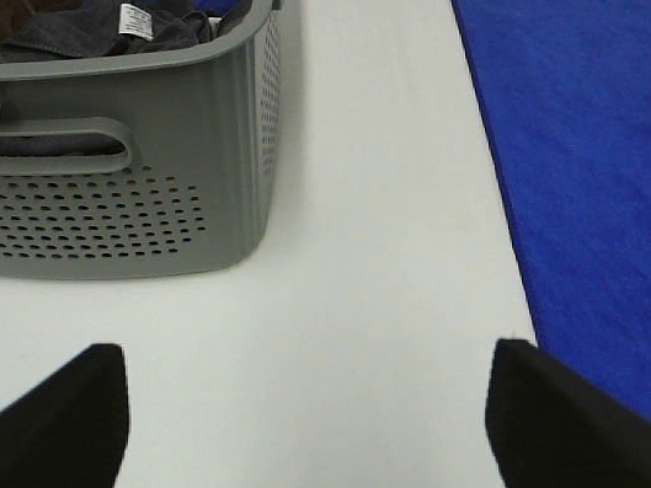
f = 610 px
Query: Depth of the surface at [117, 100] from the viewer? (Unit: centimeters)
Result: approximately 27.1 centimeters
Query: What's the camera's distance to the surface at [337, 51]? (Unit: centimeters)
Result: approximately 56.8 centimeters
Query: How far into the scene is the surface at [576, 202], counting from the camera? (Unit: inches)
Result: approximately 18.4 inches
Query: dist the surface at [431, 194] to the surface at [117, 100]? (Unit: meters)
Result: approximately 0.264 meters
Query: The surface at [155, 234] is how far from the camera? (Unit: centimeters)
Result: approximately 36.5 centimeters
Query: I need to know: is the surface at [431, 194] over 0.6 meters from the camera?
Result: no
